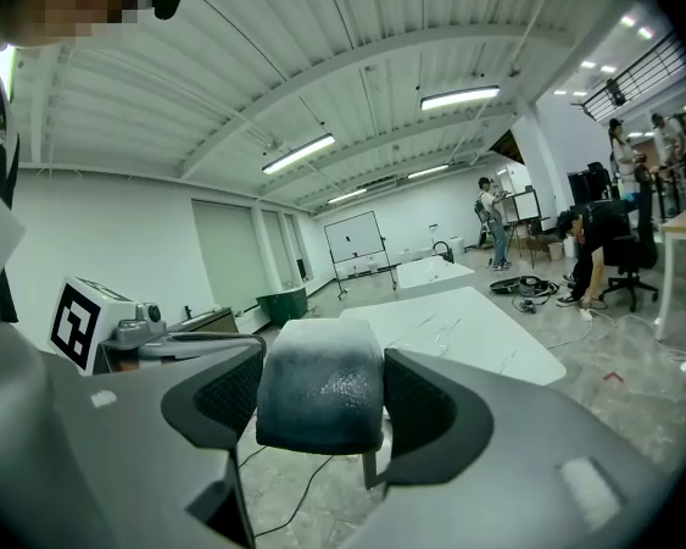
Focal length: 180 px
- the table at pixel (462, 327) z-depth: 573 mm
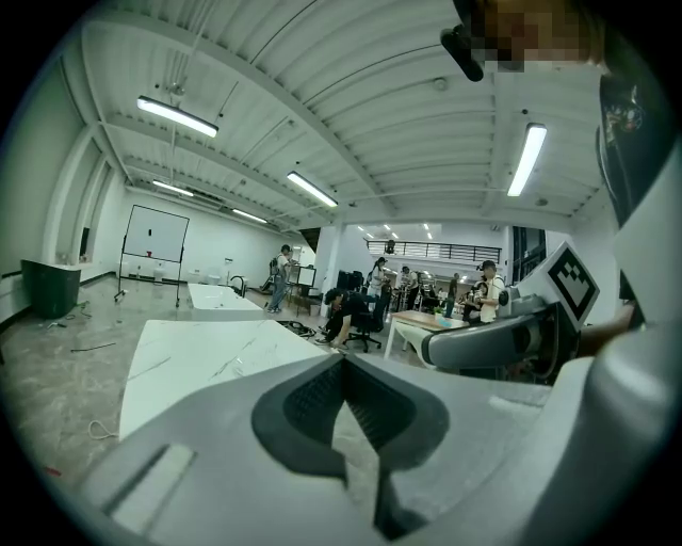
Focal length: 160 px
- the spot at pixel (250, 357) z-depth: 511 mm
